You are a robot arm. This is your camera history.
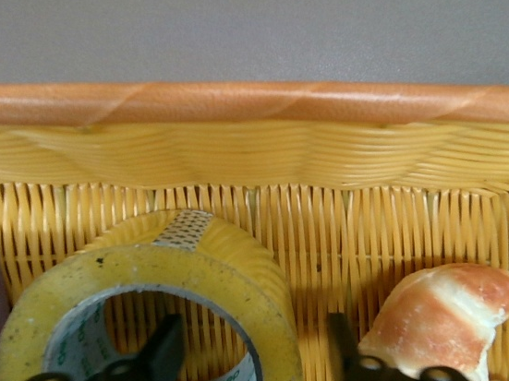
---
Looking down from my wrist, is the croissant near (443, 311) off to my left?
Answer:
no
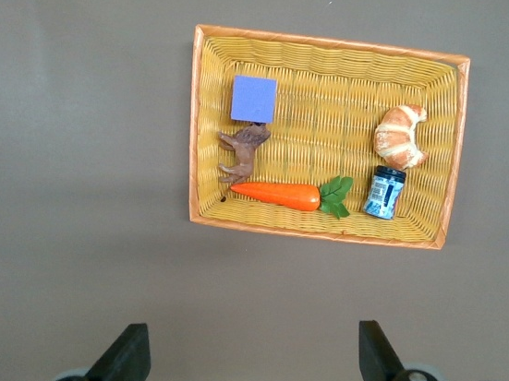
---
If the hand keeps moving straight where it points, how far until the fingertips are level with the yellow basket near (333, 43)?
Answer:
357 millimetres
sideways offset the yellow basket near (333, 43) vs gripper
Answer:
right 89 millimetres
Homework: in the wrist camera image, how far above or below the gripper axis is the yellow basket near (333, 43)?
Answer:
up 232 millimetres
